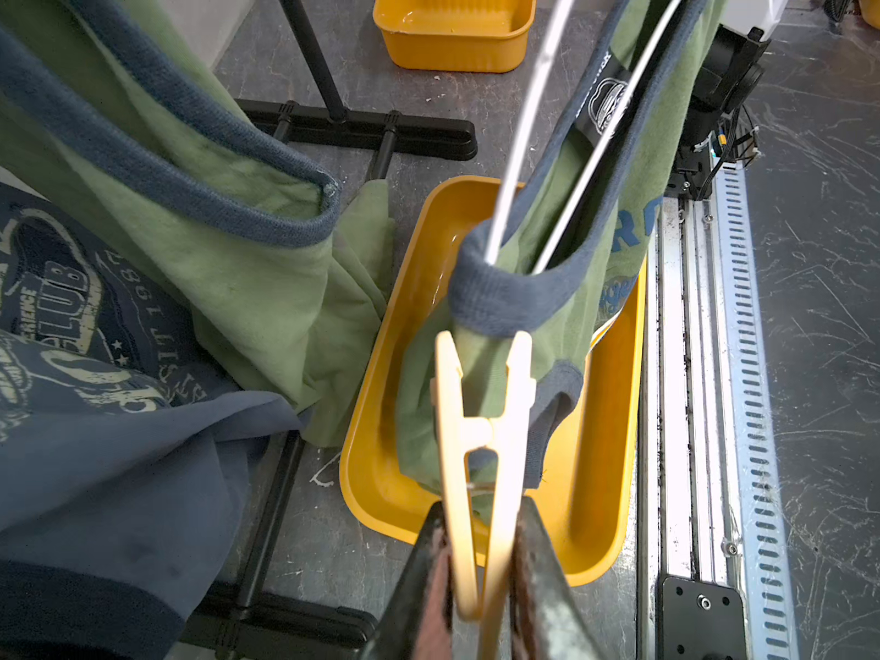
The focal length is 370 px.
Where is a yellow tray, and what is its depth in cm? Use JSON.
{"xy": [583, 493], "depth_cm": 36.2}
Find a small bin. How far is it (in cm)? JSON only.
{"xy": [444, 35], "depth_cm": 54.6}
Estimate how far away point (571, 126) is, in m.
0.15
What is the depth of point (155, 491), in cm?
16.4
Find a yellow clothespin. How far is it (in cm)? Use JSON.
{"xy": [466, 434], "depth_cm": 7.9}
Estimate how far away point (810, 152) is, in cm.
51.3
